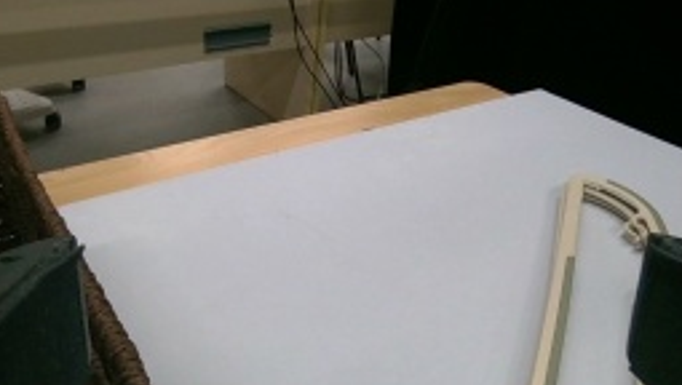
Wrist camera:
<question>What distance separates the point at [469, 172] from the camera in mm? Roughly is fine. Just the number.</question>
<answer>544</answer>
<question>How far back from the lens is the point at [407, 290] in mm? Roughly is fine. Just the number.</question>
<answer>386</answer>
<question>Guess how far the point at [191, 274] is from the lens. Measure in mm. Roughly is fine. Just the number.</question>
<answer>375</answer>
<question>Calculate the distance from the point at [191, 274] to the point at [76, 217]. Measure in mm. Roughly is fine. Just the number.</question>
<answer>112</answer>
<question>camera to the point at [236, 370] distance pls
Measure in mm. Roughly is fine. Just the number.</question>
<answer>309</answer>
<question>How far is the point at [76, 217] from me, looking through this camera in mm? Roughly is fine. Just the number.</question>
<answer>416</answer>
<question>How far from the camera would you say the point at [86, 20] is in mm? Roughly is fine. Just the number.</question>
<answer>1350</answer>
